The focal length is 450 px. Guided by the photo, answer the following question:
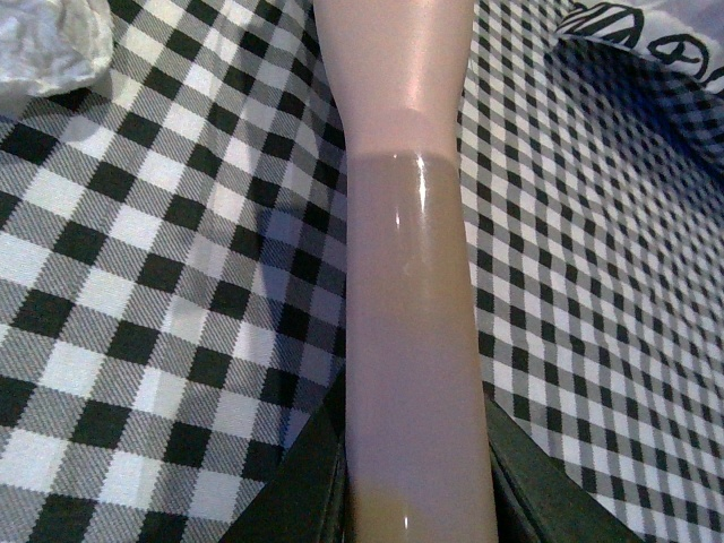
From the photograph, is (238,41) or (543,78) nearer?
(238,41)

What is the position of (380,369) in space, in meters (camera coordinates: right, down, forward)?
(0.003, 0.015, 0.075)

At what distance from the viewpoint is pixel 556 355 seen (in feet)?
0.659

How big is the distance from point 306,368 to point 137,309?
0.049m

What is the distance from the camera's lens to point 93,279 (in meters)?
0.112

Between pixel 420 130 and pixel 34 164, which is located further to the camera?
pixel 34 164

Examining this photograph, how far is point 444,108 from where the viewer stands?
96 mm

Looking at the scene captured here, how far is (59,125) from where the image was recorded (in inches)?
4.70

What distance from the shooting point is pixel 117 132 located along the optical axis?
127mm

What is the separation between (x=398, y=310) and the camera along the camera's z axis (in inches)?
3.05

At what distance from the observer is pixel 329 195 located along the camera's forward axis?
0.524 feet

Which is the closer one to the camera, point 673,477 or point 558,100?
point 673,477

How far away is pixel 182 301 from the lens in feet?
0.401

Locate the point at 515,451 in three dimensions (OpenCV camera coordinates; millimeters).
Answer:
(25, 29, 73)

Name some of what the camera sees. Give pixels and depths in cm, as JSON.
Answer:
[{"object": "pink brush handle", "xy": [413, 283], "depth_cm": 7.9}]

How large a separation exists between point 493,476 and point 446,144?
6.3 cm

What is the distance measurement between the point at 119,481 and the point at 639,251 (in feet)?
0.994

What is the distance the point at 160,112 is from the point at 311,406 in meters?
0.100
